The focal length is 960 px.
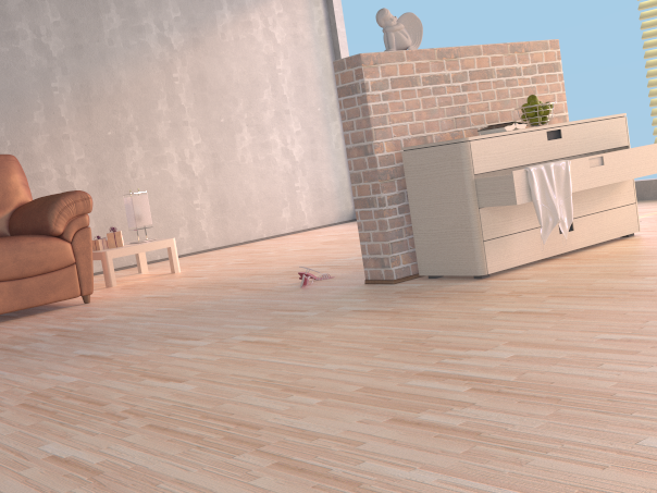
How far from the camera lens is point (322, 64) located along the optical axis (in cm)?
884

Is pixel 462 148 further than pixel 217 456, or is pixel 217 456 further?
pixel 462 148

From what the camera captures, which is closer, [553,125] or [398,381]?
[398,381]

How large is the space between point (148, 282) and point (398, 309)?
2.91 metres

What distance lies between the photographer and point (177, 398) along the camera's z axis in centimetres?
276

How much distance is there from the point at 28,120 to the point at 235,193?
1.87 m

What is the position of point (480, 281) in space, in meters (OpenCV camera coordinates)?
(0.65, 0.15, 4.13)

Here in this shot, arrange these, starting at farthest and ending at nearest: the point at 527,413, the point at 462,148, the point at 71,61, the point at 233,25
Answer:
the point at 233,25 > the point at 71,61 > the point at 462,148 > the point at 527,413

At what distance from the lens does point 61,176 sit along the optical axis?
7.28m

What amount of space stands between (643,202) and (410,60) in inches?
106

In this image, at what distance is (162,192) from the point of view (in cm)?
781

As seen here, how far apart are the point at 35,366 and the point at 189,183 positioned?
4.38 meters

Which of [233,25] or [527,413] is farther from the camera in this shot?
[233,25]

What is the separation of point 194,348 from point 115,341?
0.61 metres

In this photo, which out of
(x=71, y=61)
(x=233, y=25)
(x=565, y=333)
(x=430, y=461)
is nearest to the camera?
(x=430, y=461)

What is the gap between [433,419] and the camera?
2172 millimetres

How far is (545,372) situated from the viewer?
2.44 m

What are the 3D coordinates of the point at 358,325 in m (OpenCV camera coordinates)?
(0.11, 0.29, 3.50)

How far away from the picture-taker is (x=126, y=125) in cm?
762

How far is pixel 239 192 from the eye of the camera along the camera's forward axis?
826cm

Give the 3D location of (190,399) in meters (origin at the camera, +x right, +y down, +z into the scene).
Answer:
(-0.39, 0.43, 2.73)

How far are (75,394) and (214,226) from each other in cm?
510

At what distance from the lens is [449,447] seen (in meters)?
1.95
